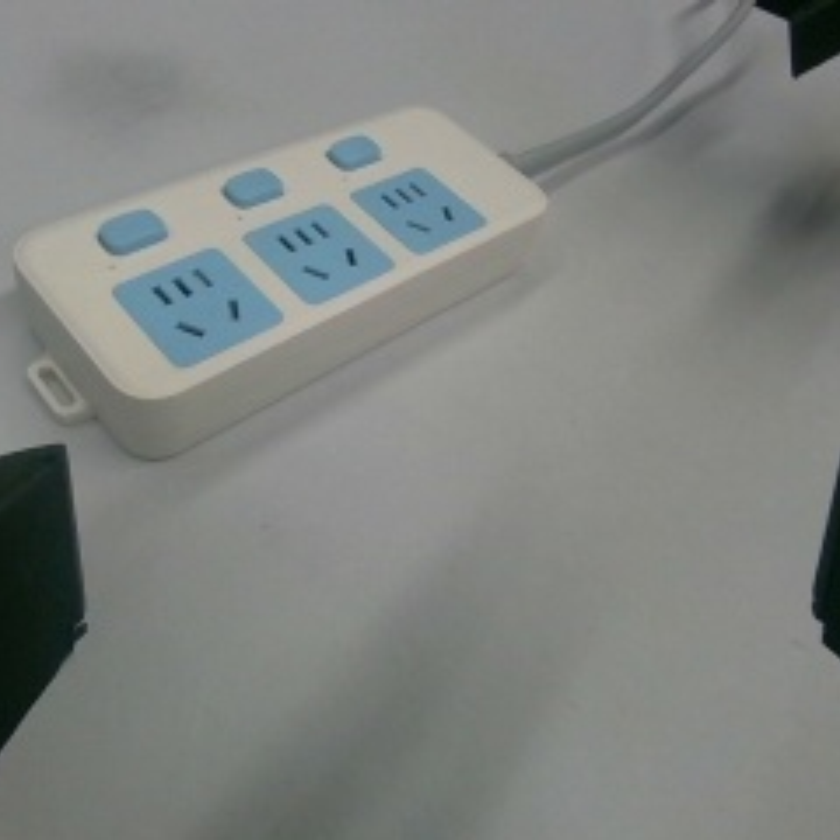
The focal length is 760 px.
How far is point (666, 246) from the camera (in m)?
0.312
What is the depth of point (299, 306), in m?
0.213
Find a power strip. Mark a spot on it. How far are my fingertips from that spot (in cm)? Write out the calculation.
Where the fingertips would meet: at (443, 470), depth ≈ 11.4 cm
Power strip: at (215, 288), depth ≈ 21.1 cm
Forward = object depth - fingertip depth = 21.1 - 11.4 = 9.7 cm
Right of the fingertips ≈ -5.5 cm
Down from the fingertips ≈ -4.4 cm
Distance = √(forward² + right² + down²) = √(9.7² + (-5.5)² + (-4.4)²) = 12.0 cm
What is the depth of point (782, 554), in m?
0.228
